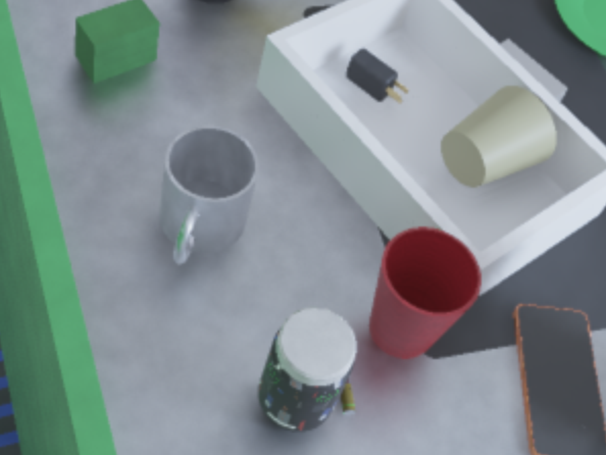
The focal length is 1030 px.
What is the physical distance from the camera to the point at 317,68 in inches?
41.30

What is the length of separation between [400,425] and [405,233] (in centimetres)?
15.7

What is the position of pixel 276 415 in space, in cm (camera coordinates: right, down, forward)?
(-2.1, 14.6, 82.1)

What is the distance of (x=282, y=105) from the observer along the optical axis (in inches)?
39.34

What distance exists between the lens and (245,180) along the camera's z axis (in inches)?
35.89

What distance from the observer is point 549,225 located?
0.906 metres

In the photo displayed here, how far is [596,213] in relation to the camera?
1.003 m

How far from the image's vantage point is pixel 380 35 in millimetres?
1085

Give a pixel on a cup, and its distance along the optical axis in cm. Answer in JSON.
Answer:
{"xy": [498, 137], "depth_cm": 94.5}

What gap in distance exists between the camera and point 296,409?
0.798m

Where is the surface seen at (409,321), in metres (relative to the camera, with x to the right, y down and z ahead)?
(0.084, 0.073, 0.820)

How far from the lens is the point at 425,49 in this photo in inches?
42.80

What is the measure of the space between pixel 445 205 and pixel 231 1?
32.3cm
